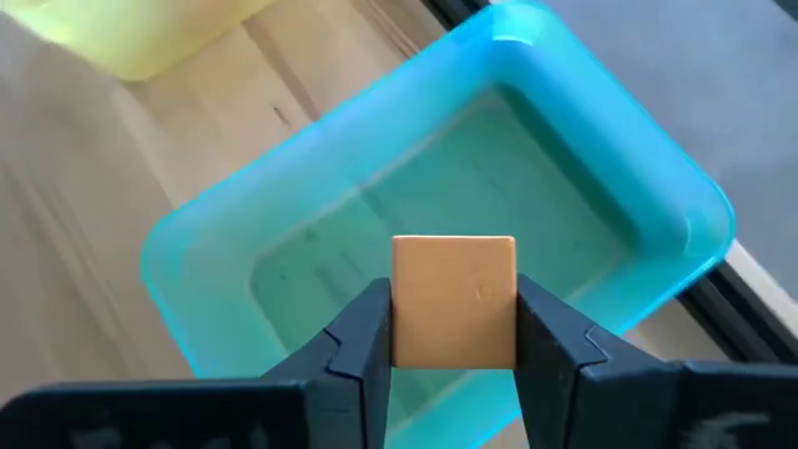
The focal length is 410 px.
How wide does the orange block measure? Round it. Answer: 1 inch
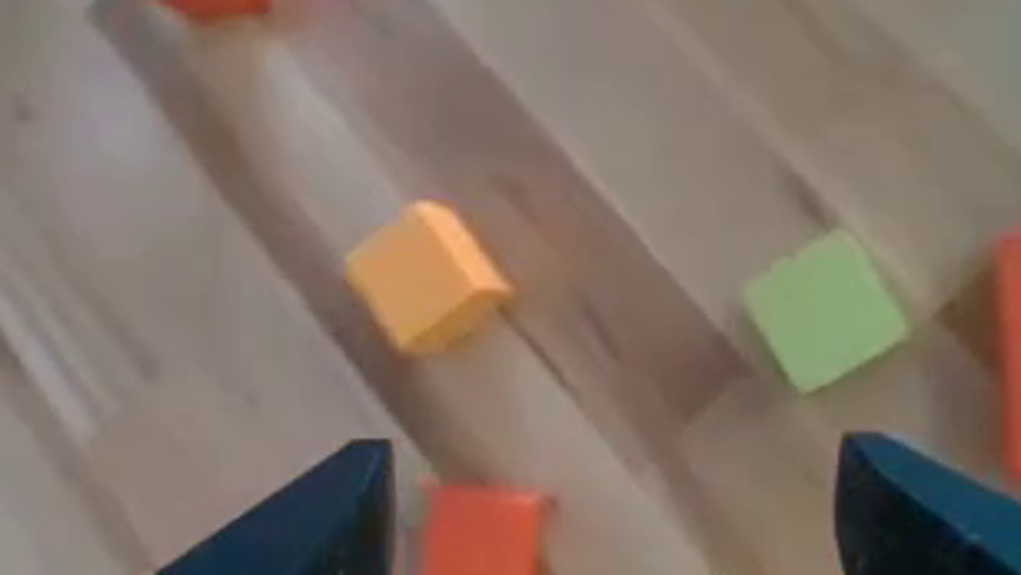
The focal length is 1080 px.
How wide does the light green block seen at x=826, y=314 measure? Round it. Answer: 1 inch
